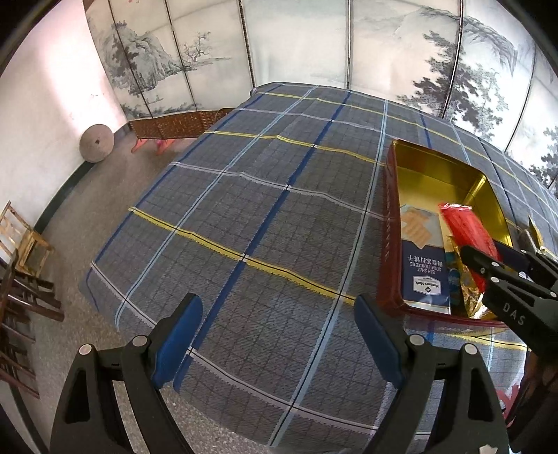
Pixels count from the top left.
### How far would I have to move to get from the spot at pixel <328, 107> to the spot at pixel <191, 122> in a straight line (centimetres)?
approx. 130.7 cm

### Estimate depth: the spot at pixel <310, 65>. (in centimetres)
approx. 79.2 cm

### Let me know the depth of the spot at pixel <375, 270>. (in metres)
approx. 0.199 m

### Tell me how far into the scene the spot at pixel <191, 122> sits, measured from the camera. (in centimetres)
approx. 133.1 cm

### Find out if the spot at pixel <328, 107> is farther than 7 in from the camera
yes

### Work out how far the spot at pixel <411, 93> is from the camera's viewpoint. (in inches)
approx. 27.0 in

